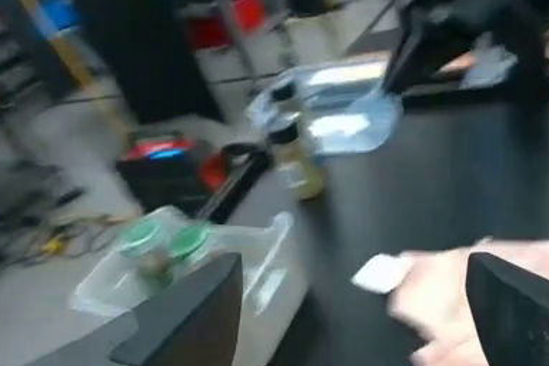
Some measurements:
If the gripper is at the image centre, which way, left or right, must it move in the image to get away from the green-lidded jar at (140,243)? right
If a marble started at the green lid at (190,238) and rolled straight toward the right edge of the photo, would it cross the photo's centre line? yes
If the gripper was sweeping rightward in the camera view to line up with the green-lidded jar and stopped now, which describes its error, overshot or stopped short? overshot
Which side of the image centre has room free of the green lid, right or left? right
